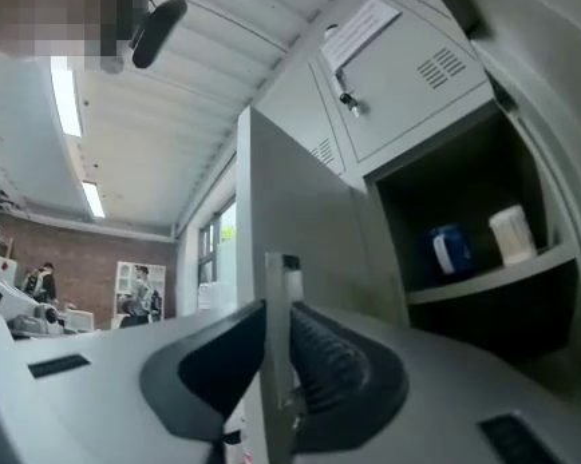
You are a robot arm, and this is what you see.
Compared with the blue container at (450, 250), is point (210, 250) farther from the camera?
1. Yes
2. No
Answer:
1.
